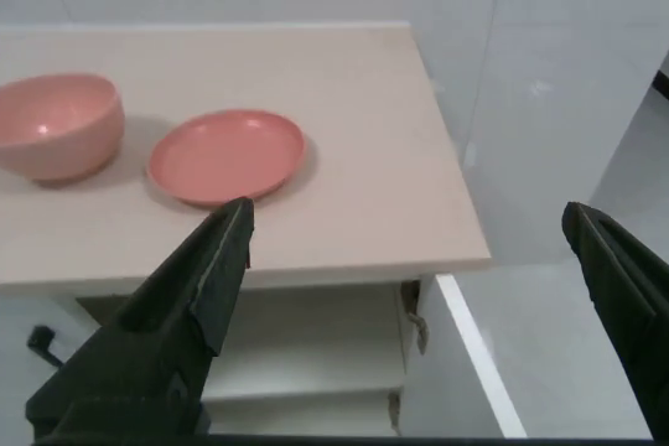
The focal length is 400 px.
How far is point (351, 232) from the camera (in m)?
0.412
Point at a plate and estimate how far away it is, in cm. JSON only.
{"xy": [226, 156], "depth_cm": 48.5}
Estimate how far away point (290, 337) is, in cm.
73.1
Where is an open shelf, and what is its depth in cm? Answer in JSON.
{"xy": [307, 347], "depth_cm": 71.9}
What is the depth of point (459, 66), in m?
0.893
